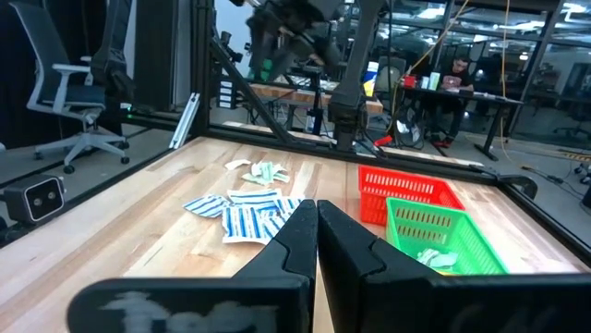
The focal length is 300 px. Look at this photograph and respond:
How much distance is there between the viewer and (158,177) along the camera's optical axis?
522mm

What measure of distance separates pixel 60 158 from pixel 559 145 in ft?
17.973

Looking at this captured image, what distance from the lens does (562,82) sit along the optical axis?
12.135 ft

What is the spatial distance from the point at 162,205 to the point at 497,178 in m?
0.699

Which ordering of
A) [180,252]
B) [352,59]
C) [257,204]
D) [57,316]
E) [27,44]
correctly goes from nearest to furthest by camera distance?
[57,316] → [180,252] → [257,204] → [352,59] → [27,44]

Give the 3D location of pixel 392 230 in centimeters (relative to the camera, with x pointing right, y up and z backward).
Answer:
(12.0, -8.1, -36.8)

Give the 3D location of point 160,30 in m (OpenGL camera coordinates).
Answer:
(-1.500, 1.493, -3.348)

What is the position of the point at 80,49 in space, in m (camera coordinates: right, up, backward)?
(-1.833, 0.980, -2.562)

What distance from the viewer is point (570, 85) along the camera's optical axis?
3699 millimetres

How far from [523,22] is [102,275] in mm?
4740

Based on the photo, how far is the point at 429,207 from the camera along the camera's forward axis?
16.61 inches

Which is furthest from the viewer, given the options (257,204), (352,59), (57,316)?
(352,59)

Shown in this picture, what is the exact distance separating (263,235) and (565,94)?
487.7 centimetres

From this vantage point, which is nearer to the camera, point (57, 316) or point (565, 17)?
point (57, 316)

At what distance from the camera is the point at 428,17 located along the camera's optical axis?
3.631m

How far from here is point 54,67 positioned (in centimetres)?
191.3

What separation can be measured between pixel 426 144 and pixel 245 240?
363.0 centimetres

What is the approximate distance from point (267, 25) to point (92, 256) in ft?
1.142

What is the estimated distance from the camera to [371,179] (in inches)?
21.33

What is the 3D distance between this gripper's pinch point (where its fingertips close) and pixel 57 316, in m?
0.282

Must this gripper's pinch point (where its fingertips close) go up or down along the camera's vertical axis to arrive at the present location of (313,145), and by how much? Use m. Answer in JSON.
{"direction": "up", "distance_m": 0.063}

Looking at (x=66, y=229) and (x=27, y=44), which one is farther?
(x=27, y=44)

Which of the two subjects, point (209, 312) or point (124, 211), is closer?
point (209, 312)

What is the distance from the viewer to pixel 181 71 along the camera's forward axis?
11.454 ft

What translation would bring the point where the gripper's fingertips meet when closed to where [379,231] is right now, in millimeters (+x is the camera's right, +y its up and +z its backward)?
(115, -82, -338)

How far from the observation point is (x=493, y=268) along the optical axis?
0.324 m

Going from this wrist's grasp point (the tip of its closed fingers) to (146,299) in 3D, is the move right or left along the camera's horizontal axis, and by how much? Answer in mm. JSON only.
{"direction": "left", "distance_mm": 27}
